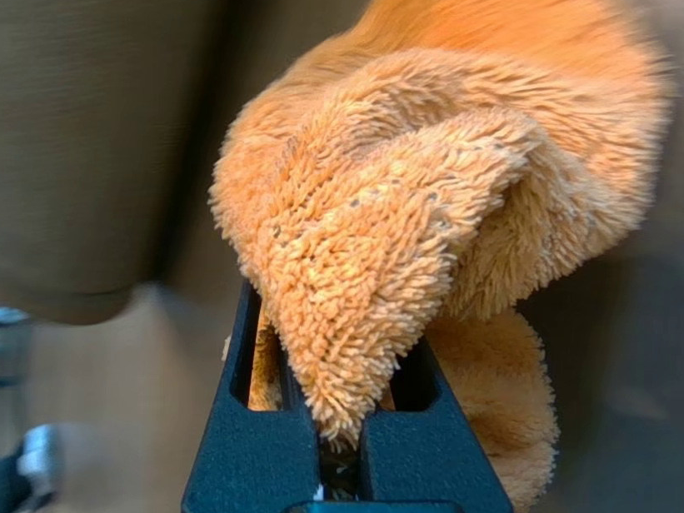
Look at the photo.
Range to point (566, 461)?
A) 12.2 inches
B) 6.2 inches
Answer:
B) 6.2 inches
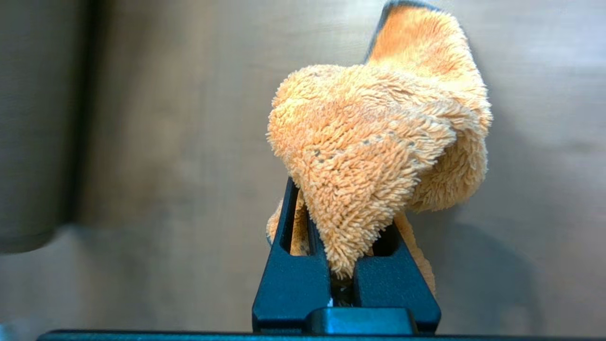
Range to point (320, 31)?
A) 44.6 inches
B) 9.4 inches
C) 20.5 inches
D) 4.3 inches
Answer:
B) 9.4 inches
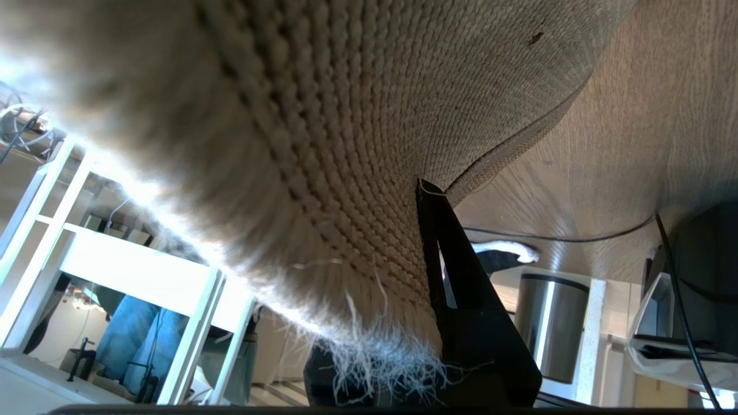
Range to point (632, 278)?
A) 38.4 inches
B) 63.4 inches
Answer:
A) 38.4 inches
